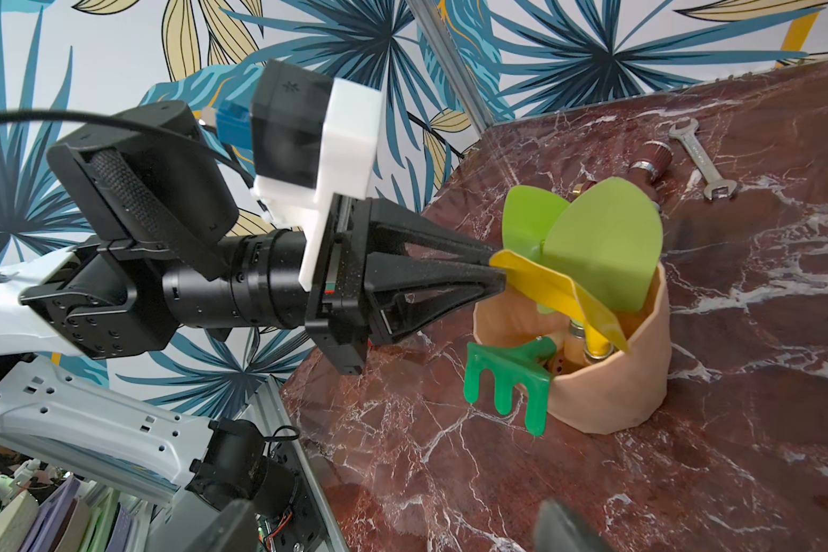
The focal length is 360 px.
<question>What's the remaining forward stroke to the beige pot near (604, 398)? Tell me briefly.</question>
<answer>13.9 centimeters ahead.</answer>
<question>Does reaching the beige pot mean moving the hand left or right? Tell me briefly.</question>
<answer>Should be right.</answer>
